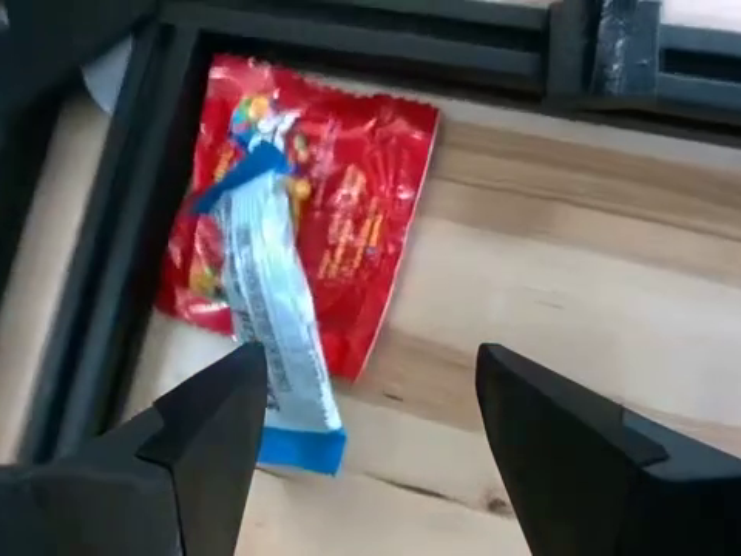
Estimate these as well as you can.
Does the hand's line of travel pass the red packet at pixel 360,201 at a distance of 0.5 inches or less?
nope
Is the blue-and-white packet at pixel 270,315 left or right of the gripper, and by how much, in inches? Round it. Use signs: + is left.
1
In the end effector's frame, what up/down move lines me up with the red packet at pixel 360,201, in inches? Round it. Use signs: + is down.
-1
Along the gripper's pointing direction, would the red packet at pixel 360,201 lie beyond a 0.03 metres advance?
yep
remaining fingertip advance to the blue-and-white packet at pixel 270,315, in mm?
26
